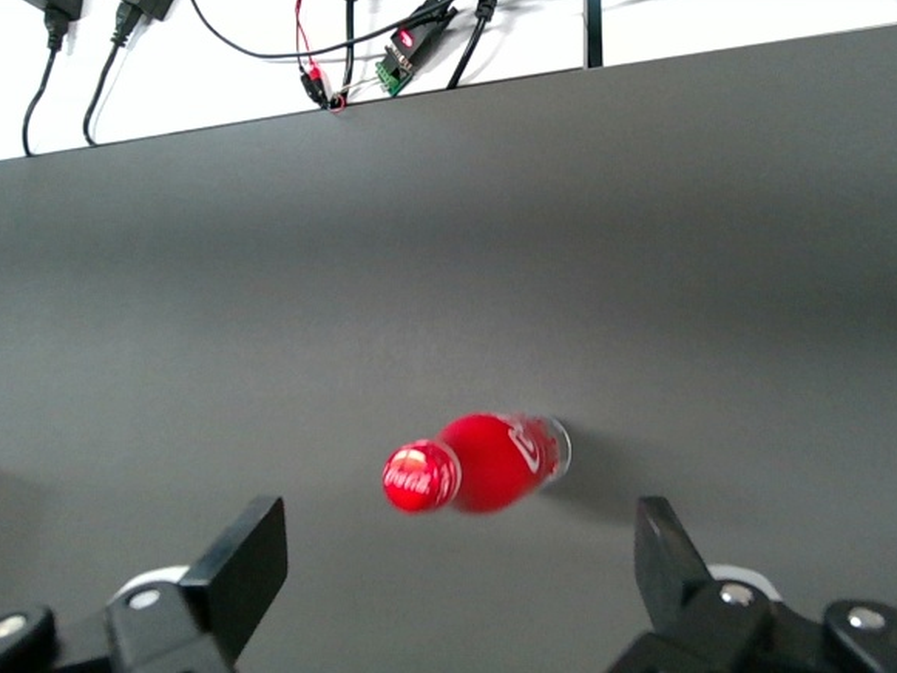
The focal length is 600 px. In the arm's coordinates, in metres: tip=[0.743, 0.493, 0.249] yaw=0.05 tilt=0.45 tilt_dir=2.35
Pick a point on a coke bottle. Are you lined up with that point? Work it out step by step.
Coke bottle: pixel (487, 460)
Where the gripper would land: (599, 454)
Error right in the picture ~ -0.031 m
Error up in the picture ~ 0.005 m
Picture right, in the arm's axes = (cos(yaw), sin(yaw)) = (cos(0.05), sin(0.05)) = (0.999, 0.050)
Picture up, in the arm's axes = (-sin(yaw), cos(yaw)) = (-0.050, 0.999)
Move = error right * picture right + error up * picture up = -0.031 * (0.999, 0.050) + 0.005 * (-0.050, 0.999) = (-0.031, 0.003) m
Goal = tip + move = (0.743, 0.493) + (-0.031, 0.003) = (0.712, 0.496) m
Length of the move = sqrt((-0.031)**2 + 0.003**2) = 0.031 m
Lined up (within 0.02 m)? 0.031 >= 0.02, so no
